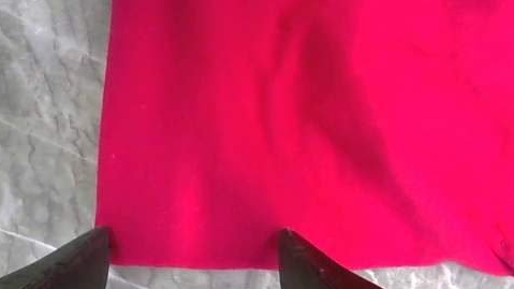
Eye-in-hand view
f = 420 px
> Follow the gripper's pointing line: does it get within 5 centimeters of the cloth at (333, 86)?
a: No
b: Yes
a: No
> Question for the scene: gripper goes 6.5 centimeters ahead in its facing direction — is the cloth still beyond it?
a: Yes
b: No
b: No
